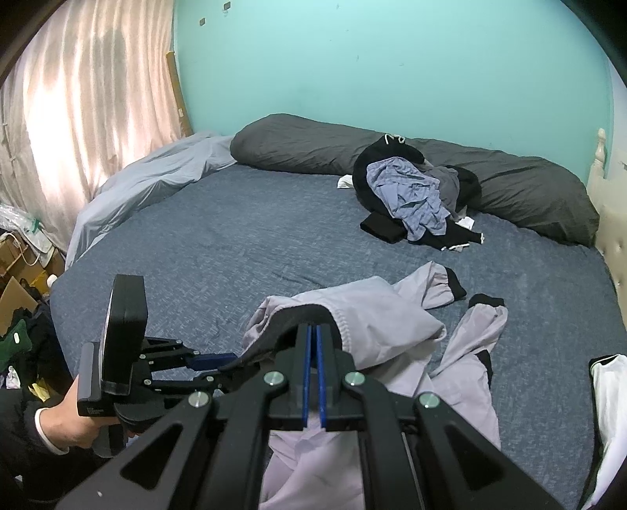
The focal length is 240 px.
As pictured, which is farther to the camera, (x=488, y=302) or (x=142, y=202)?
(x=142, y=202)

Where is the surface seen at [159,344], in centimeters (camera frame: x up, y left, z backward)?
(-7.9, 16.5, -21.3)

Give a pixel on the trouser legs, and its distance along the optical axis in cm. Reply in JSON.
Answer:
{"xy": [470, 373], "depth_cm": 28.4}

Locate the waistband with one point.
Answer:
(290, 318)

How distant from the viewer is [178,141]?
131.7cm

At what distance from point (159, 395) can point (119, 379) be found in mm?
38

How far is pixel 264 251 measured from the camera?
61.1cm

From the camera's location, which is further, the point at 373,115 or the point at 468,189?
the point at 373,115

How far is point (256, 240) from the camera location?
0.650m

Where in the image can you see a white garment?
[611,412]

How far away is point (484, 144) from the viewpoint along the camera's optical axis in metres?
0.771

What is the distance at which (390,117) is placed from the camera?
942mm

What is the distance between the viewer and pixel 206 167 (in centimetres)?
110.9

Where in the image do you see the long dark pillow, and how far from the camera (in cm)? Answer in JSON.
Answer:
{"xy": [306, 144], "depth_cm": 94.9}

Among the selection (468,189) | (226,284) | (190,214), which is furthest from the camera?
(190,214)

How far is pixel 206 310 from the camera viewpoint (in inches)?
18.44

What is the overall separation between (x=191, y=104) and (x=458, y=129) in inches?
73.08

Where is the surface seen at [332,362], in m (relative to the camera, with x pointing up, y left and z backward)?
(-0.037, -0.008, -0.092)

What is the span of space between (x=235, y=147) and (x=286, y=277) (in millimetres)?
923

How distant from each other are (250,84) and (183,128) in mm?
806

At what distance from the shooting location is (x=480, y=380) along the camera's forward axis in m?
0.271
